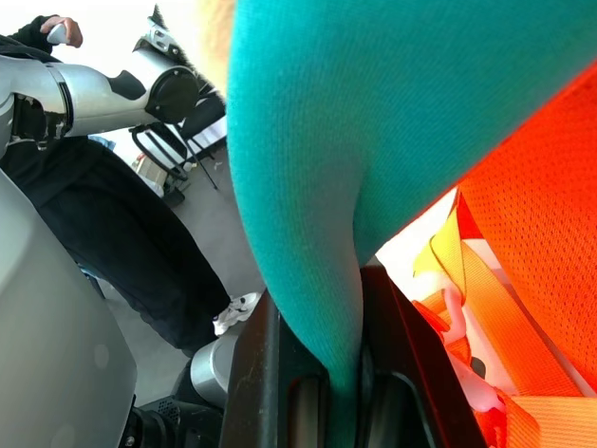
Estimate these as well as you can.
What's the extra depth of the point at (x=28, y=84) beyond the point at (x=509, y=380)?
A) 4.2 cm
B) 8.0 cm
B

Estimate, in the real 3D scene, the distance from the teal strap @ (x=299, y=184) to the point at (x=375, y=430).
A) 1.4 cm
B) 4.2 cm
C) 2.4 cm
B

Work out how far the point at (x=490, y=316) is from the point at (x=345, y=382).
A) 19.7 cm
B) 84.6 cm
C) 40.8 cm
A

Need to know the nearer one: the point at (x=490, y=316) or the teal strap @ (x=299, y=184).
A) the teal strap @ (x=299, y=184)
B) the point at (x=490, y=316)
A

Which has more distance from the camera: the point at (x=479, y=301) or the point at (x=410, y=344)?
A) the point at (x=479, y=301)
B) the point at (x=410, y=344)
A

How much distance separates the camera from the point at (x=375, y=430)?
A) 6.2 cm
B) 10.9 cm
A

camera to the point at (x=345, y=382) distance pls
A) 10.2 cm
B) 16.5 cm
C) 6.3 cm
C

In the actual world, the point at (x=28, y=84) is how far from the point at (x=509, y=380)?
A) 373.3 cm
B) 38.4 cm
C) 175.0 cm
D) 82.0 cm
B

